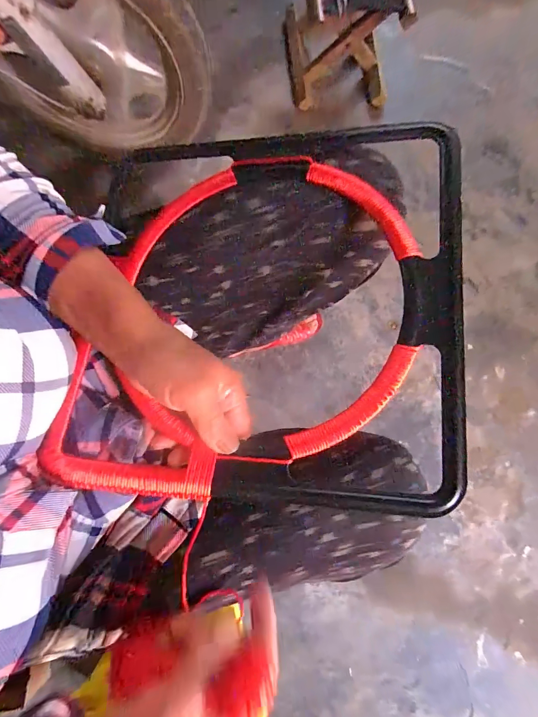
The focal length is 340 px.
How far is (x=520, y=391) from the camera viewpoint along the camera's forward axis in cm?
82.9

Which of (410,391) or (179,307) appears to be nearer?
(179,307)

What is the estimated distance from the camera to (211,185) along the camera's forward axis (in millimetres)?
340

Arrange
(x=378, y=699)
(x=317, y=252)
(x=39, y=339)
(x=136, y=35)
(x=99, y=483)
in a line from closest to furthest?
1. (x=39, y=339)
2. (x=99, y=483)
3. (x=317, y=252)
4. (x=136, y=35)
5. (x=378, y=699)

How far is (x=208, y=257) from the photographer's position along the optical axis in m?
0.332

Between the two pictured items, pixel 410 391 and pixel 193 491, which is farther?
pixel 410 391

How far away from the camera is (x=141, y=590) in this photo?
29.4 cm

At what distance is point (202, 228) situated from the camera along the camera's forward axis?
332 millimetres

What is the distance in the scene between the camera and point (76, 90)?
59.6cm

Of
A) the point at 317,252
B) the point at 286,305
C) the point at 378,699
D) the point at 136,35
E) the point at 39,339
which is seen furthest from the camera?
the point at 378,699

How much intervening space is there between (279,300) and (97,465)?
0.231 m

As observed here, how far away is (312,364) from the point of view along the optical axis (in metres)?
0.805

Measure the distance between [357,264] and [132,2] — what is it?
56.8 cm

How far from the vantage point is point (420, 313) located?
0.286 metres

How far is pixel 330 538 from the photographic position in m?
0.308

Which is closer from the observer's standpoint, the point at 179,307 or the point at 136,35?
the point at 179,307

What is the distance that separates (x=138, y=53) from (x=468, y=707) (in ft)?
4.536

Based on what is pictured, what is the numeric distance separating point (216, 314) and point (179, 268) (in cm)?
5.9

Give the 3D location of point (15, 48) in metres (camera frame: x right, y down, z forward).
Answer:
(-0.382, -0.466, 0.538)

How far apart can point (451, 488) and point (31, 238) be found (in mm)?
361

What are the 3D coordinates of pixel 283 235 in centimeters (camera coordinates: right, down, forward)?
(1.4, -11.4, 32.7)

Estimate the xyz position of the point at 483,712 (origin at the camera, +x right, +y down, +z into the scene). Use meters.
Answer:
(0.429, 0.708, 0.660)

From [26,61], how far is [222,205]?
0.514 m
